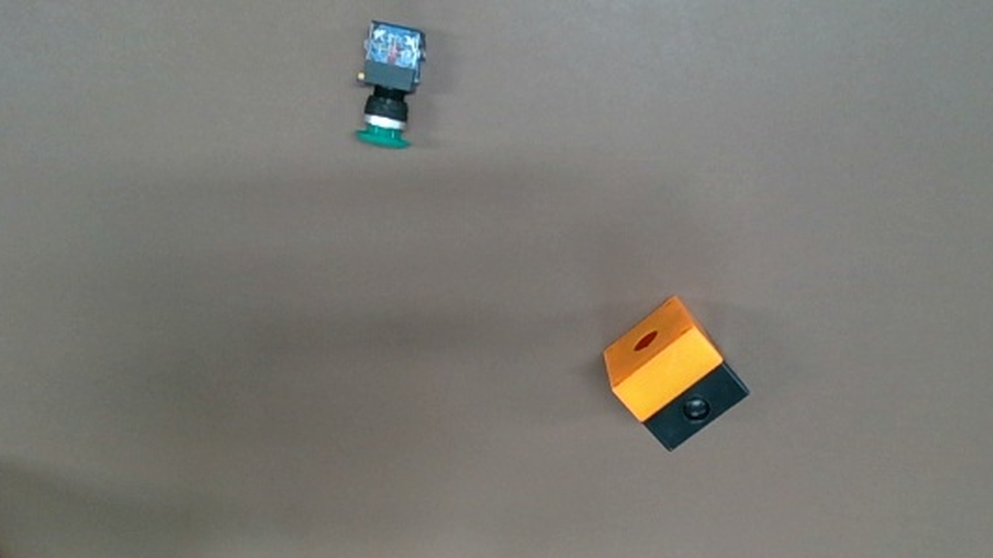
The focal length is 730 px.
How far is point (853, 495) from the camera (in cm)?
60.6
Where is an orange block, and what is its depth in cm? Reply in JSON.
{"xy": [665, 355], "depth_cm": 49.1}
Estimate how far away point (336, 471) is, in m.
0.613
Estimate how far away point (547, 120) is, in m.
0.509
